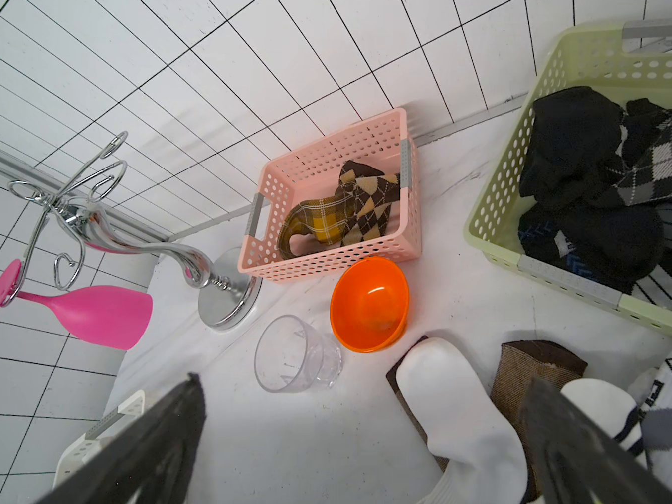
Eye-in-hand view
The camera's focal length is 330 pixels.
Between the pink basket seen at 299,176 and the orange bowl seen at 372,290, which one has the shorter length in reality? the orange bowl
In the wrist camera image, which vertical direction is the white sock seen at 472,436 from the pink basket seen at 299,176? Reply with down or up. down
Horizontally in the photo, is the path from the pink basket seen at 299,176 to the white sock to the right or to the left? right
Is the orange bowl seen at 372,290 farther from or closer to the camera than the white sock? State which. farther
